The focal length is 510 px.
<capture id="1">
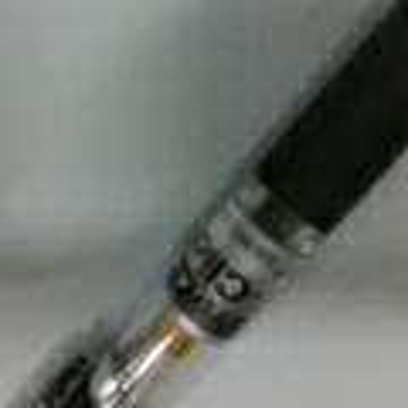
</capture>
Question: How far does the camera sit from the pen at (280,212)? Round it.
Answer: 2 in

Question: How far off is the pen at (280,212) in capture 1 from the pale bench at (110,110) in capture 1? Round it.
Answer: 1 in

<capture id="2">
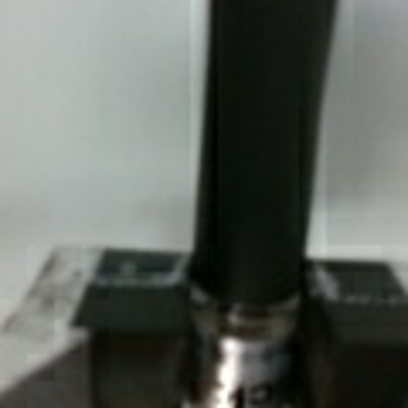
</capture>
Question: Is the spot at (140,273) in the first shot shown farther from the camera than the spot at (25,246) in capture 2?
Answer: no

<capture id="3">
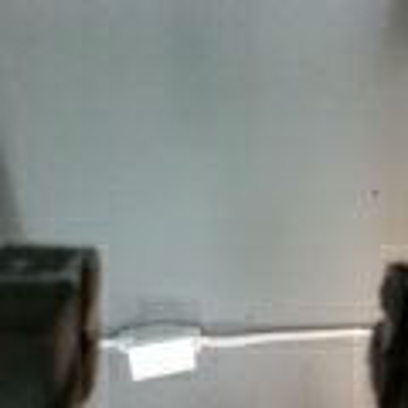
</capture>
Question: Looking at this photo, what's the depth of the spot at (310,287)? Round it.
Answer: 14 in

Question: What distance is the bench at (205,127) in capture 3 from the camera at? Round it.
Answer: 12 in

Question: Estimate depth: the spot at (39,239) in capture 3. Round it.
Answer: 13 in

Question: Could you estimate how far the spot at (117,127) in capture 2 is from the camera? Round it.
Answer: 3 in

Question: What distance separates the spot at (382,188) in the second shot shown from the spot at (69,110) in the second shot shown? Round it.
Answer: 2 in

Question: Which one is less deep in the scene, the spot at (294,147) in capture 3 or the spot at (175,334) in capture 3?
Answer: the spot at (294,147) in capture 3

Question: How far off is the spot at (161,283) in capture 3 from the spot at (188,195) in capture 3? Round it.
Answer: 3 in

